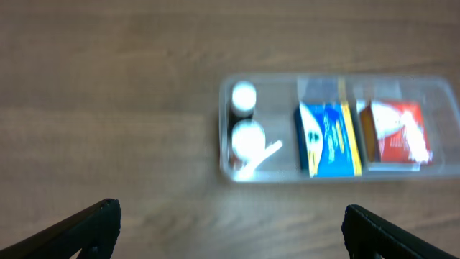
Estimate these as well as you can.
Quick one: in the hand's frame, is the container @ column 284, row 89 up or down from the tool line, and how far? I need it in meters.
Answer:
down by 0.022 m
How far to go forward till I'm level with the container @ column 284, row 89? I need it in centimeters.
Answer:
25.4 cm
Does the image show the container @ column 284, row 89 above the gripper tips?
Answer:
yes
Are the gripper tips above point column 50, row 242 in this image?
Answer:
yes
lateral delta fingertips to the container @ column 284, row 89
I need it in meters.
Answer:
right by 0.077 m
